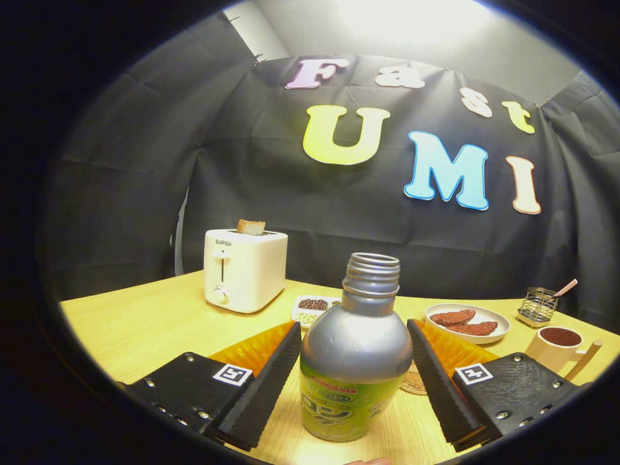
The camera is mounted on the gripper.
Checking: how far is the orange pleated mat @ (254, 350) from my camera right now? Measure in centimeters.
I'd estimate 10.3 centimeters.
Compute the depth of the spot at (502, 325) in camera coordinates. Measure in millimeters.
I'd estimate 238 millimeters.
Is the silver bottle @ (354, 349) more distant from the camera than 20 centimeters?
no
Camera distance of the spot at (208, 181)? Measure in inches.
29.9 inches, roughly.
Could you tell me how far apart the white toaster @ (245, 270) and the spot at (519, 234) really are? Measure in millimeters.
That's roughly 876 millimeters.
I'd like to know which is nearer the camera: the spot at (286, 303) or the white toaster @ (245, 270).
The white toaster @ (245, 270) is nearer.
